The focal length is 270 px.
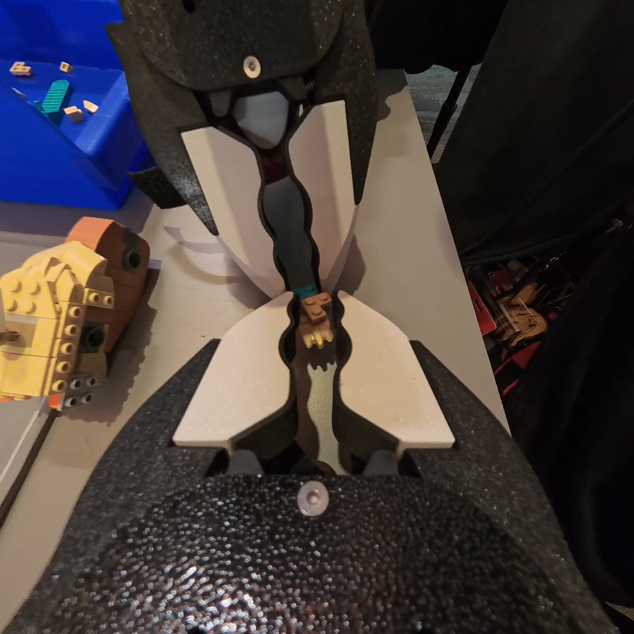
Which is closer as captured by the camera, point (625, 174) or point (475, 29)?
point (625, 174)

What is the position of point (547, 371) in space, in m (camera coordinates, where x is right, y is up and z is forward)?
(0.174, -0.041, 0.201)

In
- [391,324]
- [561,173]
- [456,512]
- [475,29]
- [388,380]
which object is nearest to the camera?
[456,512]

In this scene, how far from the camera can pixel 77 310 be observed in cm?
12.0

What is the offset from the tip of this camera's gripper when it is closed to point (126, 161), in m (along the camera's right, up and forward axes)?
(-0.131, 0.097, 0.041)

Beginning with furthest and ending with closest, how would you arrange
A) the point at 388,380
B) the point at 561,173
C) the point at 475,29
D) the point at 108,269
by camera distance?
the point at 475,29, the point at 561,173, the point at 108,269, the point at 388,380

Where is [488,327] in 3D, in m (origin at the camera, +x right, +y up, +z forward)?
(0.160, -0.009, 0.247)

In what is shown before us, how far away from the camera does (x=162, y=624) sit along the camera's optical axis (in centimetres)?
3.6

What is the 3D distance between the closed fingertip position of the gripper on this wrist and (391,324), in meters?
0.052

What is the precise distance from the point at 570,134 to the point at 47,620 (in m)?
0.299

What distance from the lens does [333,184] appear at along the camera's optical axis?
0.122 m

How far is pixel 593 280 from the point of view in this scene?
17.2cm

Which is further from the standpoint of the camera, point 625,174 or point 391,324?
point 625,174

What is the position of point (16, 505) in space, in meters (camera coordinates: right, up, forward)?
(-0.145, -0.091, 0.128)

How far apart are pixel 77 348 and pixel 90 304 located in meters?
0.027

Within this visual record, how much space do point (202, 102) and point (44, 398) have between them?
6.67 inches

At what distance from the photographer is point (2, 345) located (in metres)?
0.105

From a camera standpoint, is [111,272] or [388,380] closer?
[388,380]

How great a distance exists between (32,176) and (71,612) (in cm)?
24.5

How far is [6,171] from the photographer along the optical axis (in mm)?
171

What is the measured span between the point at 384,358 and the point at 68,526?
0.081 meters

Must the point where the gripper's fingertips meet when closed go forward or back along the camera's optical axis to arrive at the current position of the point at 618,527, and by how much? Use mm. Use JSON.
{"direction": "forward", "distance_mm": 52}

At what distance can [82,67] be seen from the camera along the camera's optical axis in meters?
0.275

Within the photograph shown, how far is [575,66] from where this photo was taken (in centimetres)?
17.0

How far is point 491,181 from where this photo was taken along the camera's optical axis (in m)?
0.226

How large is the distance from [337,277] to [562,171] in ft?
0.542

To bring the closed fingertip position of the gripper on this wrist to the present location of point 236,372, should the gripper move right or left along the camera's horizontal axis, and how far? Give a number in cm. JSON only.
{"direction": "left", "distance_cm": 2.4}
